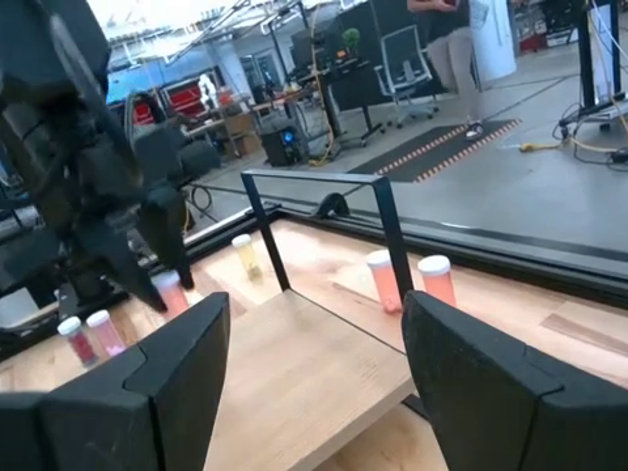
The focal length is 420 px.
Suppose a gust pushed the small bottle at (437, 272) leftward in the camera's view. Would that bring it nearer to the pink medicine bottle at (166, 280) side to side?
yes
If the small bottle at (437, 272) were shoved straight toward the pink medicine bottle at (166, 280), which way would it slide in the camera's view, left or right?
left
